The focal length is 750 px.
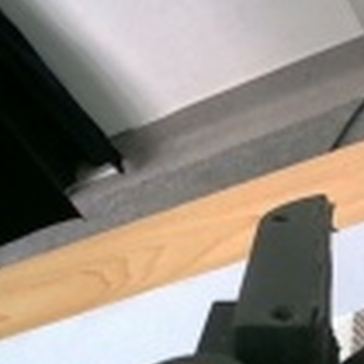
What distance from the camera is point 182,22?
1833 millimetres

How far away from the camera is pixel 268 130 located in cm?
180.7

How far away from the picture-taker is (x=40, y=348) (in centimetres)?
33.7

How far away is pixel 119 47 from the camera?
6.352ft

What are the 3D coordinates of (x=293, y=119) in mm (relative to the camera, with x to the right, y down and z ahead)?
(264, -148, 1776)

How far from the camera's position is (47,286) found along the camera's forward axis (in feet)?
1.390

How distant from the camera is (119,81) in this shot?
200.7 centimetres

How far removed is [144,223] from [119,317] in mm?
100

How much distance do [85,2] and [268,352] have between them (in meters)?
1.862

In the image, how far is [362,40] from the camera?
172.0 cm

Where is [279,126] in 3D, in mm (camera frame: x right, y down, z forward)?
(233, -131, 1789)

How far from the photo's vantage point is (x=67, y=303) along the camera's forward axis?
395 mm

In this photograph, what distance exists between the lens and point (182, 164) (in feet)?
6.368

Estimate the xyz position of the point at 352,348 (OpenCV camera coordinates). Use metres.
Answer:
(0.052, 0.051, 0.225)
